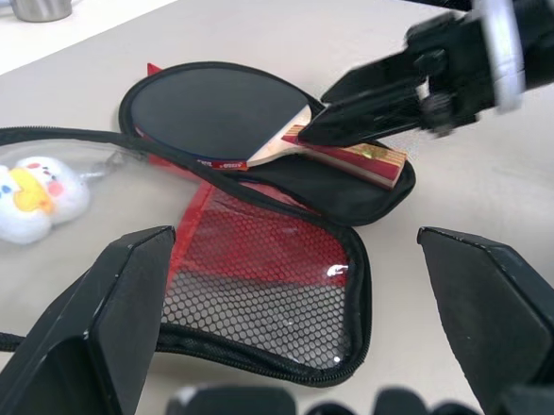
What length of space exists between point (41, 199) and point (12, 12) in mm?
473

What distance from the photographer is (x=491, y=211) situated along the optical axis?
278 mm

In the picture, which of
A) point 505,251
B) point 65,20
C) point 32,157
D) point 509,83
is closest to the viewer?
point 505,251

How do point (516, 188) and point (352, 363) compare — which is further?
point (516, 188)

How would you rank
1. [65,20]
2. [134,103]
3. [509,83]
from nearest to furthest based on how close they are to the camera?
[509,83] < [134,103] < [65,20]

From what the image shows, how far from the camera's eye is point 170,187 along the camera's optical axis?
276 millimetres

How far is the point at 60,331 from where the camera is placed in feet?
0.19

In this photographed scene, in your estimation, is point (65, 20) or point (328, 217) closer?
point (328, 217)

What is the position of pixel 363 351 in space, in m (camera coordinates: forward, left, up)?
(0.189, -0.044, -0.073)

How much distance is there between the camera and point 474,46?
0.614 ft

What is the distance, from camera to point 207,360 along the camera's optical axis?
0.18m

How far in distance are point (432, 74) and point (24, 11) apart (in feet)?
1.87

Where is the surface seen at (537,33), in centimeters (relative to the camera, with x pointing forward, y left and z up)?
(18.0, -12.5, 8.4)

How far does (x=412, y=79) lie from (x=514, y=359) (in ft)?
0.58

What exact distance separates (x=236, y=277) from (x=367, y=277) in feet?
0.26

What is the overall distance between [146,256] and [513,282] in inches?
2.90

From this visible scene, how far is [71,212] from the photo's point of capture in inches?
9.62

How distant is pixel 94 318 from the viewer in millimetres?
60

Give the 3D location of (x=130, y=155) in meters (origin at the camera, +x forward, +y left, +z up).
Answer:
(0.298, 0.118, 0.043)

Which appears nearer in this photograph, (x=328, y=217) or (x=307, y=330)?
(x=307, y=330)

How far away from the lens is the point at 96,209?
0.26 metres

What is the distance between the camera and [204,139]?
1.005ft

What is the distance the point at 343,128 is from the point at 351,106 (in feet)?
0.06
